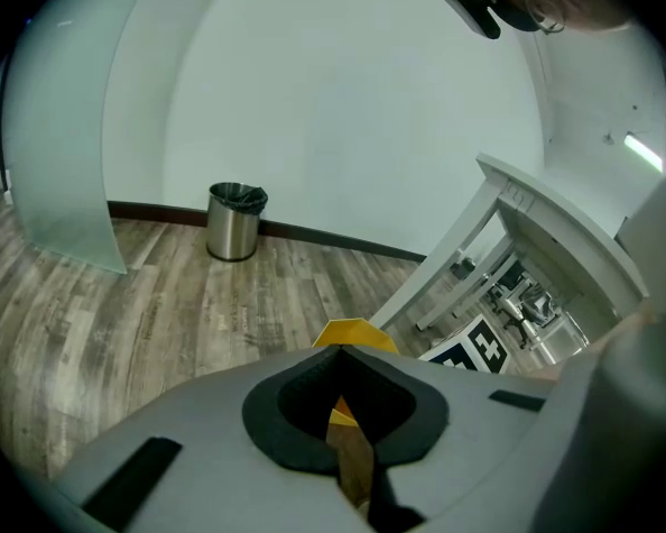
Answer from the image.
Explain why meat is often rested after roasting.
Resting lets the juices settle back through the meat so that fewer run out when it is carved.
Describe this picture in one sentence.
A wide-angle view over a grey gripper shows a room with a wood-look floor, pale walls, a metal bin with a black liner, a frosted panel and a white table tilted in the frame.
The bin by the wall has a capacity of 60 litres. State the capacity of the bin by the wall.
The bin by the wall has a capacity of 60 litres.
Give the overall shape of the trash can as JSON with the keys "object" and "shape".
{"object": "trash can", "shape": "cylinder"}
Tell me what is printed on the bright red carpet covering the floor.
No red carpet; the floor is wood-look planks.
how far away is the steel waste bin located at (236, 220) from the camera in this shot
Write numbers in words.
Sixty-one centimetres
